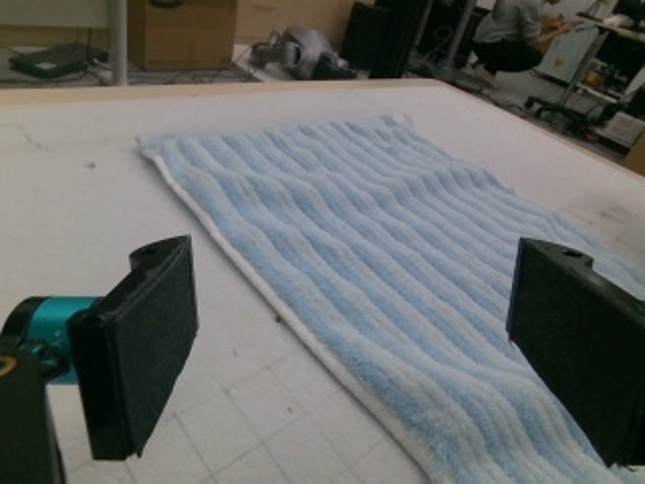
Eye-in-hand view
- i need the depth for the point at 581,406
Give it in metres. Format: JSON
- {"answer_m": 0.077}
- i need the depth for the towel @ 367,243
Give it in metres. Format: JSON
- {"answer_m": 0.262}
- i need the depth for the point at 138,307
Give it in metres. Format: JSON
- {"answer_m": 0.072}
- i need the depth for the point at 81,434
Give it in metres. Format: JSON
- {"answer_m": 0.135}
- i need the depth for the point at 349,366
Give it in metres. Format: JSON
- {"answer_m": 0.184}
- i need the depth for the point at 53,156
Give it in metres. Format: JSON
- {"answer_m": 0.255}
